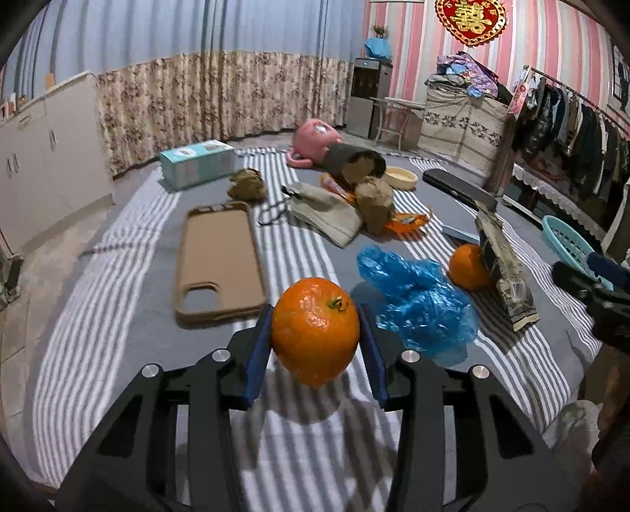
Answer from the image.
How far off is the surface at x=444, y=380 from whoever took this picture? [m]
Estimated at 0.06 m.
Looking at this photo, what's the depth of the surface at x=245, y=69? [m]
That's 1.81 m.
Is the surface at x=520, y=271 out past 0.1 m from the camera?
Yes.
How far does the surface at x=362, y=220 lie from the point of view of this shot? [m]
I'd say 0.26 m.
